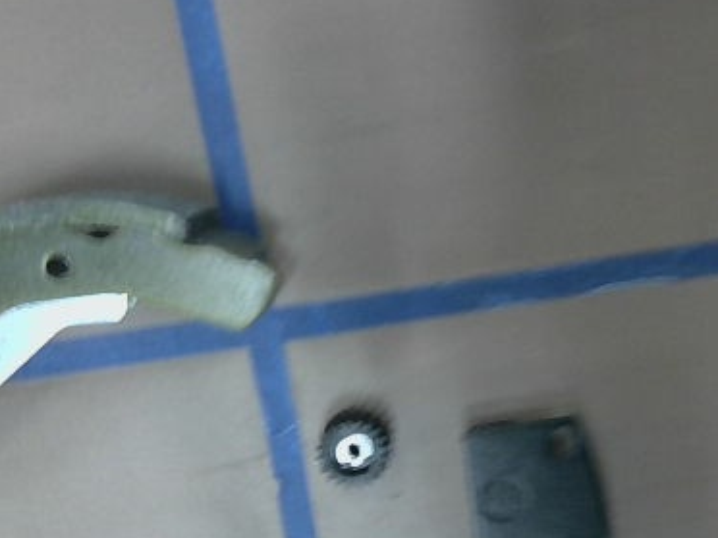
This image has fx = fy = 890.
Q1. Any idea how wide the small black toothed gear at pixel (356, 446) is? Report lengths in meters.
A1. 0.023 meters

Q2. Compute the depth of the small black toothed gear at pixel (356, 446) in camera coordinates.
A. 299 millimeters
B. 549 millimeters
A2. A

